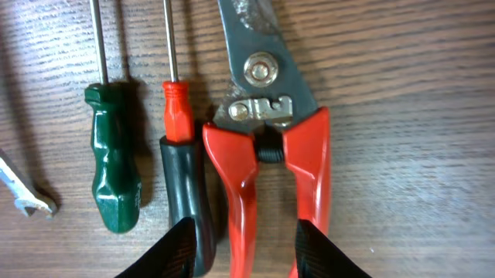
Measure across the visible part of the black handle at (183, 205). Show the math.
Physical size ~ 1.7 cm
Edge pixels: (169, 208), (208, 202)
Apparent size = sqrt((208 - 169)**2 + (208 - 202)**2) = 39 px
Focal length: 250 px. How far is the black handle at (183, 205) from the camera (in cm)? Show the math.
Distance from the camera = focal length * physical size / apparent size = 250 * 1.7 / 39 = 10.9 cm
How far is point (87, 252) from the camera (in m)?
0.152
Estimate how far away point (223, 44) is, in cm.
9.9
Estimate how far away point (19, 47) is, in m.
0.107
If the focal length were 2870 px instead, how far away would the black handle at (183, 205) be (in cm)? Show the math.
Distance from the camera = focal length * physical size / apparent size = 2870 * 1.7 / 39 = 125.1 cm
